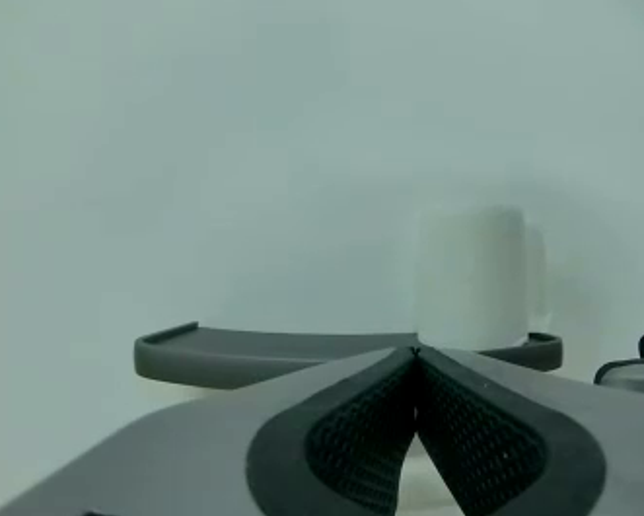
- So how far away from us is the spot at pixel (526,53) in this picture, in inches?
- 10.5 in or so.
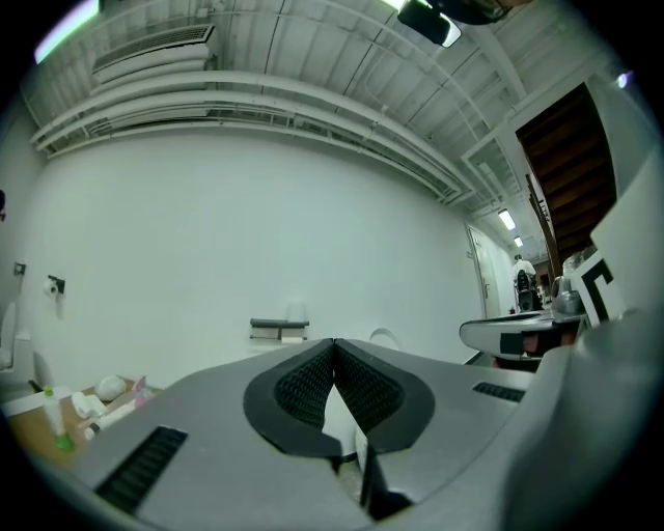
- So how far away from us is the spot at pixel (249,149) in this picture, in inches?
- 40.2 in or so.
